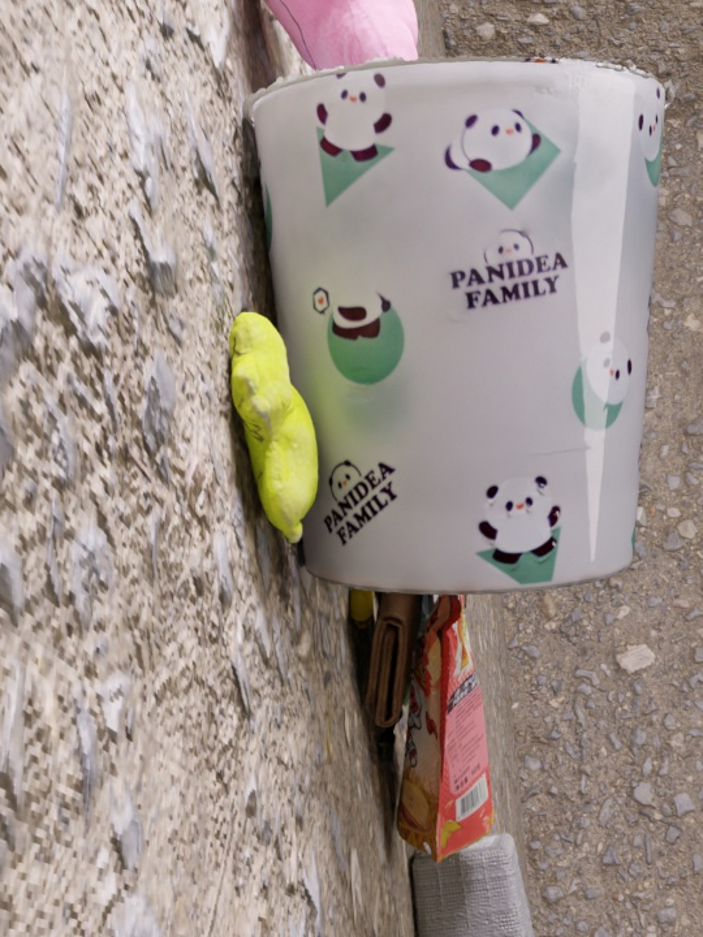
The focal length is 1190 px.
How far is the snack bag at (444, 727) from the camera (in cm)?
84.5
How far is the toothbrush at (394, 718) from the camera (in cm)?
92.4
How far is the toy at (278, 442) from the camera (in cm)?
56.6
